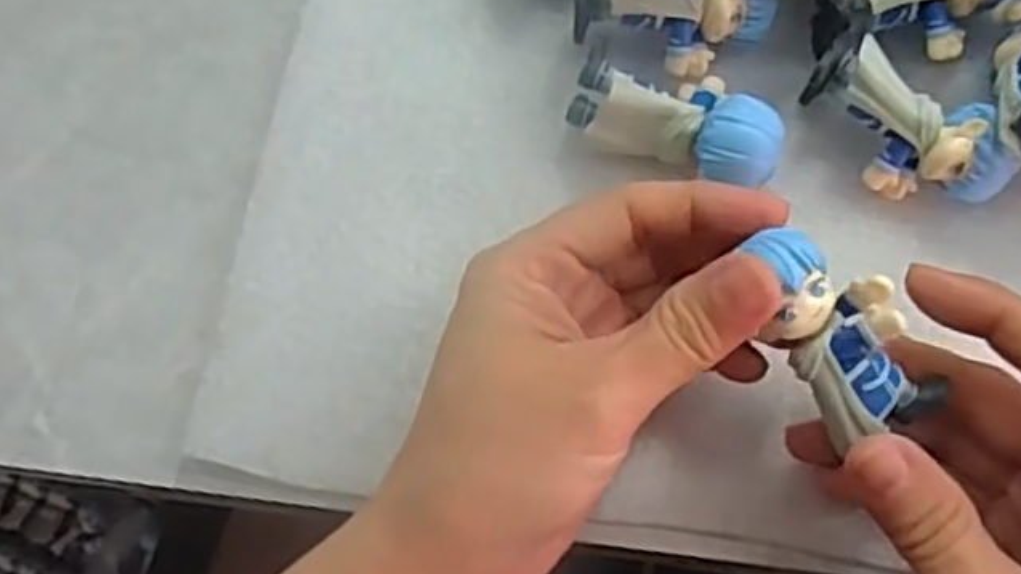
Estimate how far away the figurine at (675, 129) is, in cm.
32.4
